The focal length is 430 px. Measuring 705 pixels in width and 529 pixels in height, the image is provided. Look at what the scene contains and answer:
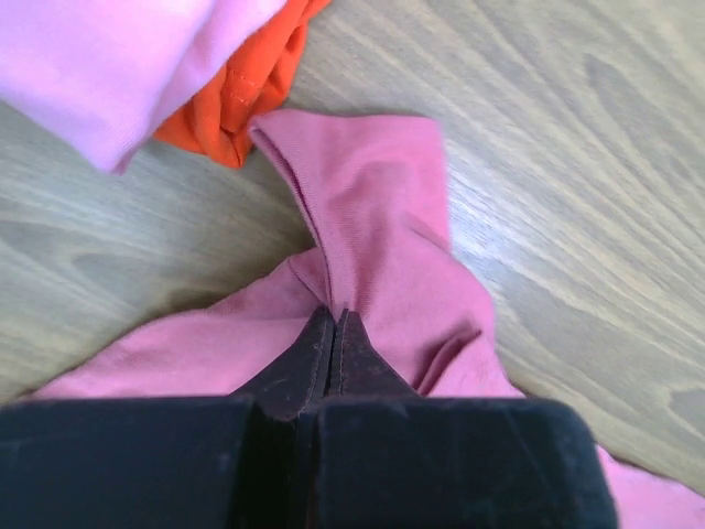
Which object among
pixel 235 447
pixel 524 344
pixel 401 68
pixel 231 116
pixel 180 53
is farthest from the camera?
pixel 524 344

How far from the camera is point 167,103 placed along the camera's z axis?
10.7 centimetres

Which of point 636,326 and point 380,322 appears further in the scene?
point 636,326

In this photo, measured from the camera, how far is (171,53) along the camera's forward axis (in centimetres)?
8.8

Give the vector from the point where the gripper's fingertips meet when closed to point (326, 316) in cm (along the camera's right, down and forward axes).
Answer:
(-0.3, -0.2, -1.6)

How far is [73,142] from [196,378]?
10.6cm

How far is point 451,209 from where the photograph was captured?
188mm

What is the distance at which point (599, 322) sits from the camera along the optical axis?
234 millimetres

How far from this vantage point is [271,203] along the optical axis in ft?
0.554

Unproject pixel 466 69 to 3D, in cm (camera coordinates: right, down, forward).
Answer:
(4.3, -7.8, 16.7)

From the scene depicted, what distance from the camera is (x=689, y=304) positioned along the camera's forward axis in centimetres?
24.6

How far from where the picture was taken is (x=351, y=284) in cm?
16.2

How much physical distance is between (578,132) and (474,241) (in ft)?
0.215

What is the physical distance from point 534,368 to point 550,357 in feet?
0.034

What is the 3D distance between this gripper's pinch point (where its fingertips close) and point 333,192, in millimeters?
47

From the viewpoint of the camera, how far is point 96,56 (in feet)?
0.279

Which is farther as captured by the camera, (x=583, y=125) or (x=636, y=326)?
(x=636, y=326)

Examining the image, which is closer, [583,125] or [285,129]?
[285,129]

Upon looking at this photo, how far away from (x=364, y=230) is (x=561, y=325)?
0.132m

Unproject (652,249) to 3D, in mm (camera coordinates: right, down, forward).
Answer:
(156, -11, 224)

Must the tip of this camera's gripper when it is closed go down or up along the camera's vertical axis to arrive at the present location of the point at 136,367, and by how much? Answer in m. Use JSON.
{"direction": "down", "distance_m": 0.023}

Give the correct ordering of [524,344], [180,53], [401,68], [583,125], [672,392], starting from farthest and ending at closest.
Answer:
[672,392] > [524,344] > [583,125] > [401,68] > [180,53]

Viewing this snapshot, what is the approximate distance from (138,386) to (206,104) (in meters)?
0.117

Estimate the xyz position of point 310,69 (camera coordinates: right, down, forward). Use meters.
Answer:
(-0.016, -0.072, 0.154)

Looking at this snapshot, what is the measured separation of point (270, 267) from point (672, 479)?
1.087ft

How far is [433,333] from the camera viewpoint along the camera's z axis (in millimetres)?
192

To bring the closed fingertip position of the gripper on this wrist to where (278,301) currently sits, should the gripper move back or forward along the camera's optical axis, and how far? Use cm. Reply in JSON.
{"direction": "forward", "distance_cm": 2.3}
